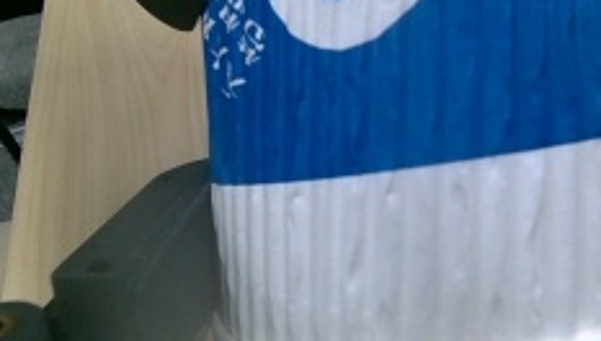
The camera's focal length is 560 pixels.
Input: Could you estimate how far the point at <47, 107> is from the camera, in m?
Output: 0.316 m
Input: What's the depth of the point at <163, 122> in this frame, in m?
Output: 0.289 m
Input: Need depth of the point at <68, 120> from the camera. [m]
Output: 0.306 m
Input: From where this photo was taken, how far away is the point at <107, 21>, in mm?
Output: 365 mm
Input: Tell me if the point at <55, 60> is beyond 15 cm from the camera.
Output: Yes
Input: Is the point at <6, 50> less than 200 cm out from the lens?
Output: Yes
